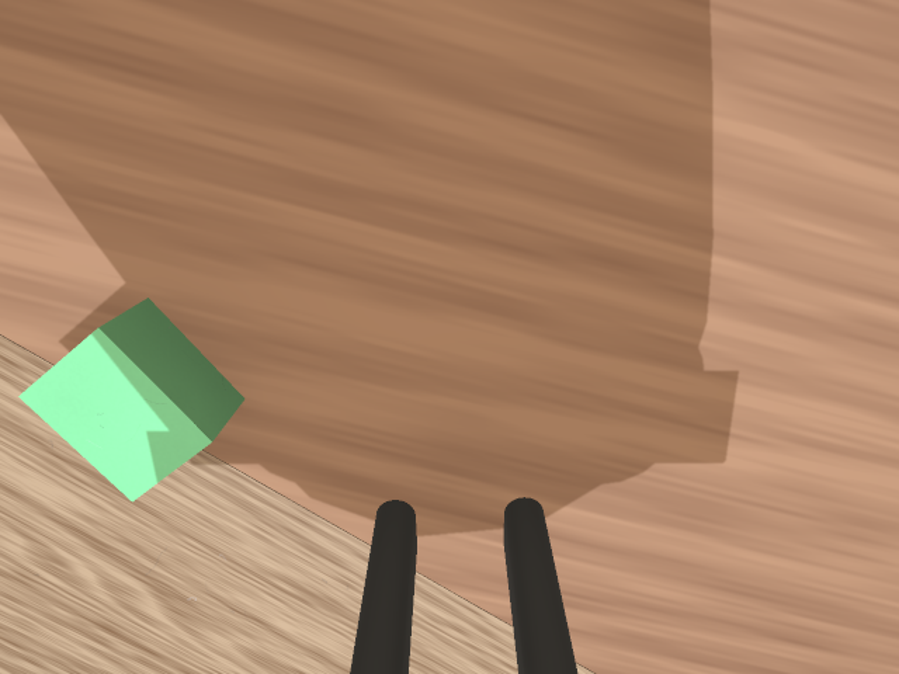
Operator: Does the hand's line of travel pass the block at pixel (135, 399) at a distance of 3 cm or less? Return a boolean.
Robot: false
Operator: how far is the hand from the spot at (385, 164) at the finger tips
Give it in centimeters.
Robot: 7.5 cm
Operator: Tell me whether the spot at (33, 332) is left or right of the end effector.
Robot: left
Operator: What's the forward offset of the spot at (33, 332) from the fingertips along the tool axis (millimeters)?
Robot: 22 mm
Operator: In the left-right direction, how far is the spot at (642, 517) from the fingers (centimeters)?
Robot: right: 4.4 cm
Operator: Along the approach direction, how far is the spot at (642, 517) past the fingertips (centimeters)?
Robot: 1.6 cm
